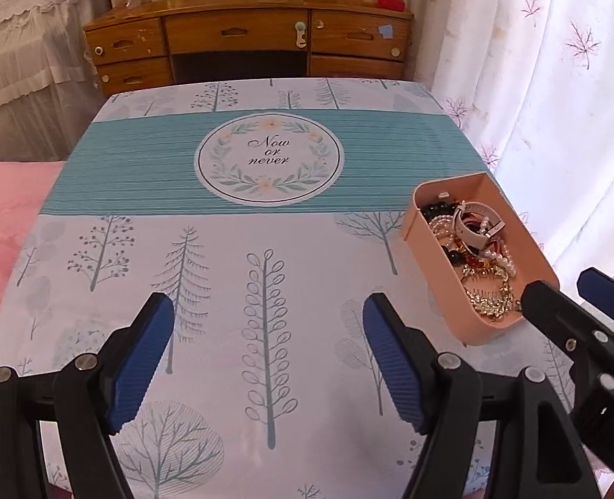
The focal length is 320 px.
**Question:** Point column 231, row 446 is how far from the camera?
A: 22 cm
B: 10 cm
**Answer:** A: 22 cm

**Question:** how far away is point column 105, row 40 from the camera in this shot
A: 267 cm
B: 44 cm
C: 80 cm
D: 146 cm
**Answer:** C: 80 cm

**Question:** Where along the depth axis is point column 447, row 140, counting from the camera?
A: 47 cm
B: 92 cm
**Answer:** A: 47 cm

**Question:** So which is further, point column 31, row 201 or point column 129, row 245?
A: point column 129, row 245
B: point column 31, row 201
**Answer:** B: point column 31, row 201

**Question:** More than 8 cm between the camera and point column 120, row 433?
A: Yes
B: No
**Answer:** A: Yes

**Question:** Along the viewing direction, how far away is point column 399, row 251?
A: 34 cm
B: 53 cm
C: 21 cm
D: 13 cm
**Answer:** A: 34 cm

